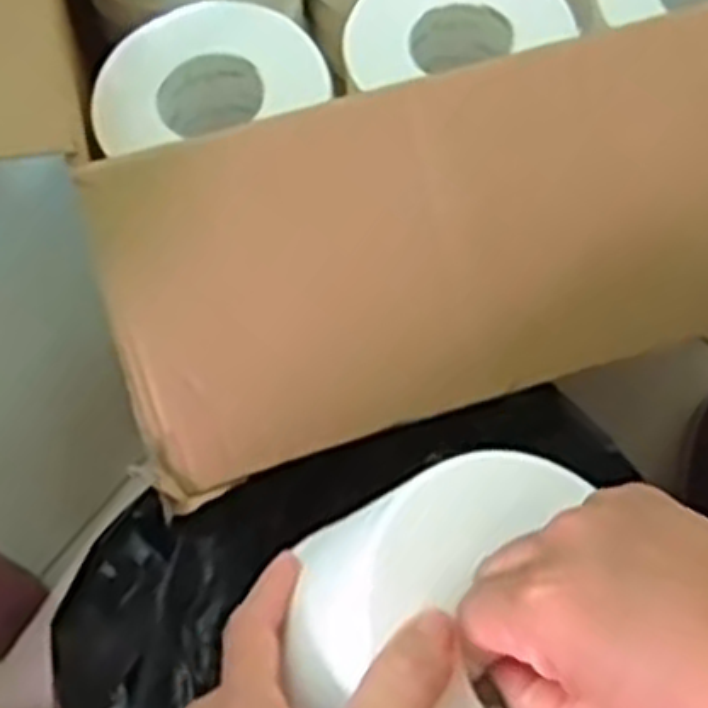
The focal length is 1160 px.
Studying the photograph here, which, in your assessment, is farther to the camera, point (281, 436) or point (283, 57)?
point (283, 57)

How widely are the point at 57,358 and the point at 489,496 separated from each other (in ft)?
1.381

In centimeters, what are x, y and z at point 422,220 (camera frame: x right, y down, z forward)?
(3.2, -6.2, 53.0)

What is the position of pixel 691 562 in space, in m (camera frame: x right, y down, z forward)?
(0.096, 0.059, 0.337)

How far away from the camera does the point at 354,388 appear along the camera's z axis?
54.1 centimetres

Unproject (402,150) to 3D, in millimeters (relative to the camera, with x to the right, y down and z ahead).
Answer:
(22, -93, 522)

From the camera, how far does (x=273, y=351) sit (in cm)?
53.3

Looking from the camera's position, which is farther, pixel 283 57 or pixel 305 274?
pixel 283 57

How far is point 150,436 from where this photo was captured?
525mm

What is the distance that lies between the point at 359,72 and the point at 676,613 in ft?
1.314

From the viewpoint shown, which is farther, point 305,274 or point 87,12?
point 87,12

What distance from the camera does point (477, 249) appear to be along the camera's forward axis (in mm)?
535

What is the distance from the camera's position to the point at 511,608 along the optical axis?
1.103ft

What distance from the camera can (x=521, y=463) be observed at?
0.417 m

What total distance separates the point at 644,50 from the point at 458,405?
19.0 centimetres

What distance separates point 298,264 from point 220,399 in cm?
7.0

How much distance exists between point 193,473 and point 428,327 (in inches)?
4.96

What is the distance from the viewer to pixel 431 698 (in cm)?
34.6

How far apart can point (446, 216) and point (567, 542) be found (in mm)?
228

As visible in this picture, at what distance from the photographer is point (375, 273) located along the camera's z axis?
21.05 inches

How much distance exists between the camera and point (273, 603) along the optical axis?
1.336 feet
